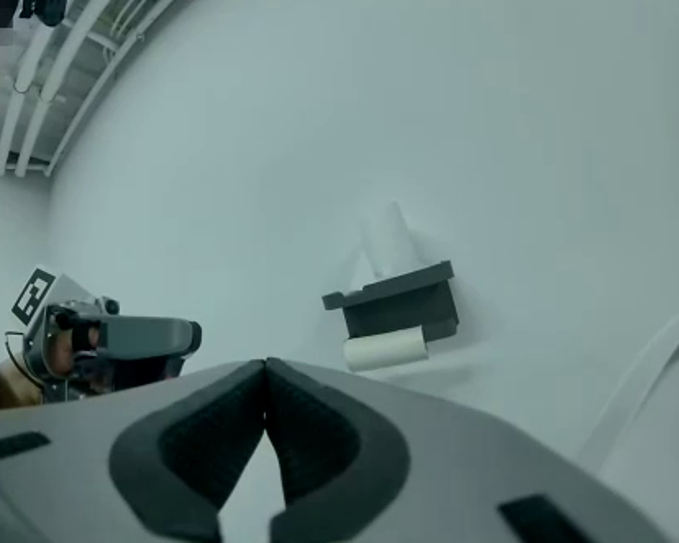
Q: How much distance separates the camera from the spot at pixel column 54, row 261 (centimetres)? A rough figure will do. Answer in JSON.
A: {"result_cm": 95}
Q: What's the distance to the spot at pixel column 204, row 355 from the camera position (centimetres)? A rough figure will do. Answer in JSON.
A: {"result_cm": 52}
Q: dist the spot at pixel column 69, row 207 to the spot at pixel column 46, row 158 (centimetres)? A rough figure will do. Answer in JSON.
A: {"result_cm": 86}
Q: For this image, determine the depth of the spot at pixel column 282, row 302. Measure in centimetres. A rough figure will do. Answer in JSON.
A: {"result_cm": 46}
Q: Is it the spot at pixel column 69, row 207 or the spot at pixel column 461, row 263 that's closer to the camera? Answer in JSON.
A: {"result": "spot at pixel column 461, row 263"}
